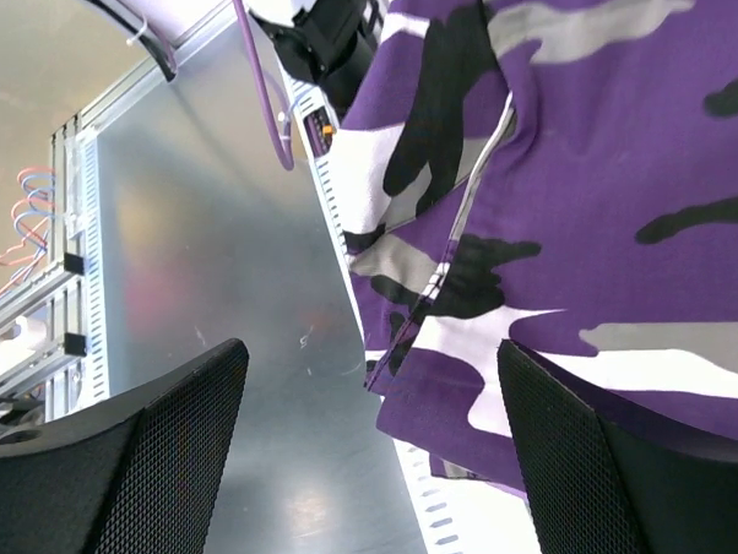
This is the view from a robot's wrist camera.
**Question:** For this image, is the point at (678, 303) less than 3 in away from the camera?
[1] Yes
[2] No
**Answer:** 2

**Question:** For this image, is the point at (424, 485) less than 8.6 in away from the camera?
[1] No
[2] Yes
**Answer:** 1

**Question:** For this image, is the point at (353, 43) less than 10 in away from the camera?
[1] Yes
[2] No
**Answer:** 2

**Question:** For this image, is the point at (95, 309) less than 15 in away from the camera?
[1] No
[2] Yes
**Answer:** 1

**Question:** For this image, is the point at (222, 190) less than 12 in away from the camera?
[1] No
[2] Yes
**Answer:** 1

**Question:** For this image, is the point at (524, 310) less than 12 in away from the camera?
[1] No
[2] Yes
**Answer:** 2

